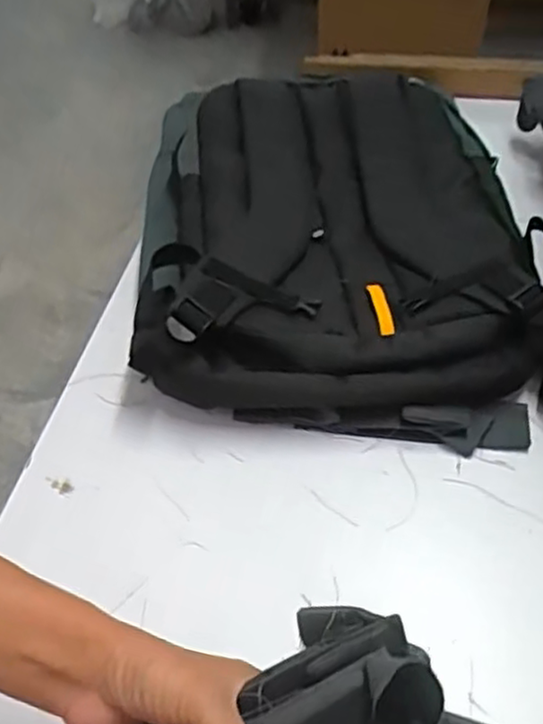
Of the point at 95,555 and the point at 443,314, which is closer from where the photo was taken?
the point at 95,555

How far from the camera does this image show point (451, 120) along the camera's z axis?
85.4 cm

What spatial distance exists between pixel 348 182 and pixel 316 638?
1.740 ft

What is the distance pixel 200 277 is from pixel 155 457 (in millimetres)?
151

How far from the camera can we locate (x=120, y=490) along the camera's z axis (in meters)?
0.55

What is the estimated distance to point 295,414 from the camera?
57.8 cm

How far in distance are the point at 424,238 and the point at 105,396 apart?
12.75 inches

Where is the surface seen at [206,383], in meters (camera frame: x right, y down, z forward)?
(-0.050, 0.017, 0.561)

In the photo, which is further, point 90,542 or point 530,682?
point 90,542

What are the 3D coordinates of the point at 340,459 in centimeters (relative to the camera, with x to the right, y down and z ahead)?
(5.6, 7.8, 56.8)

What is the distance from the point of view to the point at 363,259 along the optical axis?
67.3 centimetres

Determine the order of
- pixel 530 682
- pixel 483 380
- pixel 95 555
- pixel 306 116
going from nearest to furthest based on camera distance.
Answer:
pixel 530 682
pixel 95 555
pixel 483 380
pixel 306 116

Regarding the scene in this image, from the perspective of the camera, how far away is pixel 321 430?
586 mm

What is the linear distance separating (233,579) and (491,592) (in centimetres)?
17.8

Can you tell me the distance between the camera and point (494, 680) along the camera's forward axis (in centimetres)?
42.4

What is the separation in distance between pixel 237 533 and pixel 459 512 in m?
0.16

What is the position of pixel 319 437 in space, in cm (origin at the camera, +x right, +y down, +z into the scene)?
(3.9, 6.2, 58.7)

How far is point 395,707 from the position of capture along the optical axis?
27.3 cm

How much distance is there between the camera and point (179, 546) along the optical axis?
0.51 metres

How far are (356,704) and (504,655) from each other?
17.6 centimetres

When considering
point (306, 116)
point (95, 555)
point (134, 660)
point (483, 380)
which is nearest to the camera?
point (134, 660)

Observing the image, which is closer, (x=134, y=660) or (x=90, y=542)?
(x=134, y=660)

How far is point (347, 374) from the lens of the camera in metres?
0.56
